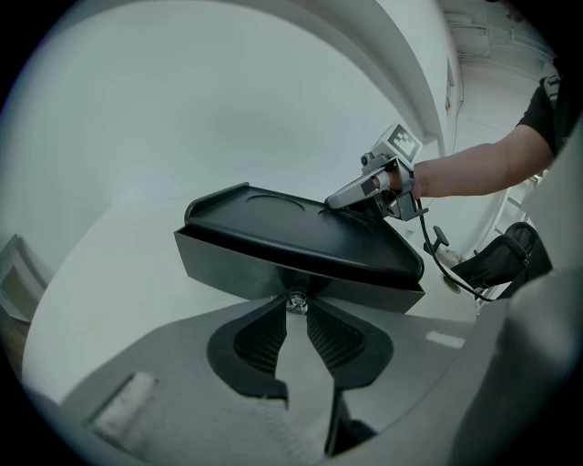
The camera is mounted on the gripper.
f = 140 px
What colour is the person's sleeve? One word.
Black
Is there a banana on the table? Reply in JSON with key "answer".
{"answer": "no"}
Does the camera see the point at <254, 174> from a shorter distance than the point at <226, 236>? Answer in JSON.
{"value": false}
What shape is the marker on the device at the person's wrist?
Square
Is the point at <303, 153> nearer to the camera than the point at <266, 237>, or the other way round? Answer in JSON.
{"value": "point at <266, 237>"}
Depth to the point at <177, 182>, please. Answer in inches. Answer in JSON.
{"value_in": 10.9}
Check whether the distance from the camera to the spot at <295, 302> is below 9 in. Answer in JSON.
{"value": true}
